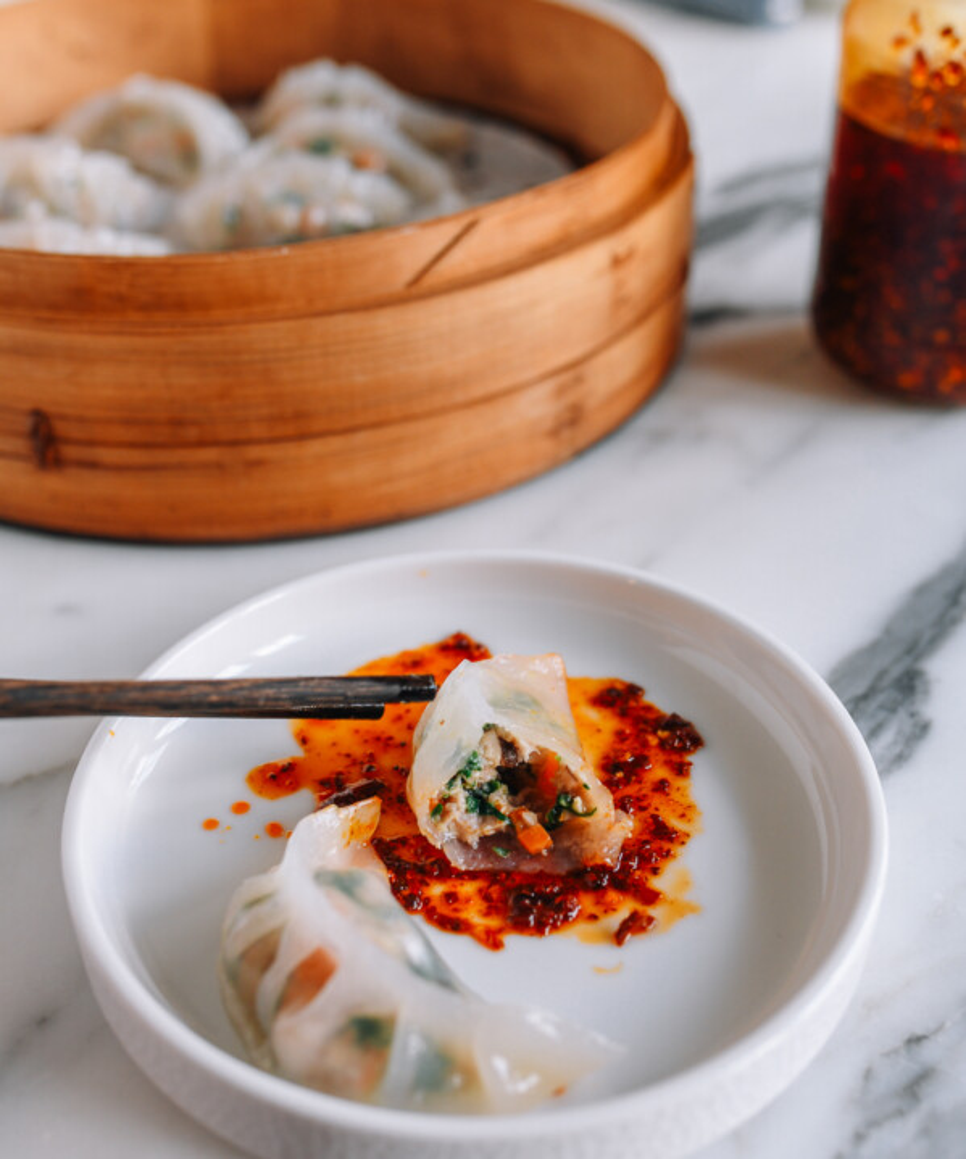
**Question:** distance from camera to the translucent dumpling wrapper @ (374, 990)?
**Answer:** 15 in.

